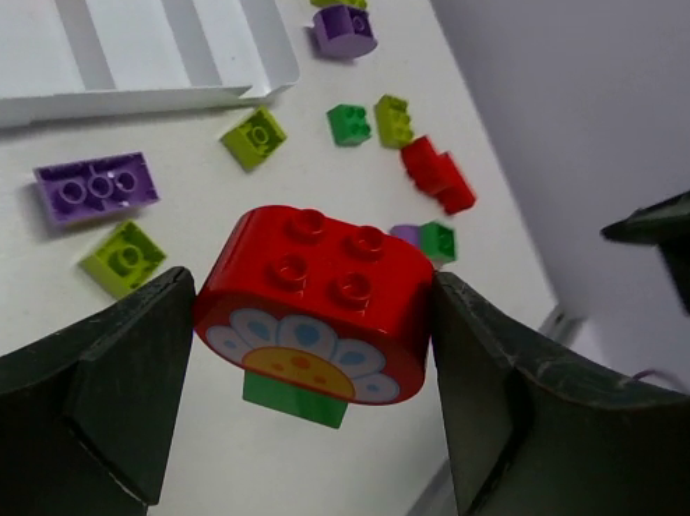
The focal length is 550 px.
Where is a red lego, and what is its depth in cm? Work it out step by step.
Location: (312, 300)
Edge pixels: (214, 267), (428, 336)
Apparent size = √((428 − 214)² + (336 − 267)²) = 225 px
Physical size ≈ 5.6 cm
Distance = focal length × physical size ÷ apparent size = 550 × 5.6 ÷ 225 = 13.7 cm
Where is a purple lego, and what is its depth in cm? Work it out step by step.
Location: (101, 187)
Edge pixels: (90, 161), (103, 215)
Apparent size = √((103 − 90)² + (215 − 161)²) = 56 px
Physical size ≈ 3.2 cm
Distance = focal length × physical size ÷ apparent size = 550 × 3.2 ÷ 56 = 31.4 cm
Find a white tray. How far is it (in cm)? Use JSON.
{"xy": [154, 17], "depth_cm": 38.5}
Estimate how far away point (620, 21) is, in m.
0.65
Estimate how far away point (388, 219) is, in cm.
52.4
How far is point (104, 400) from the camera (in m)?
0.09
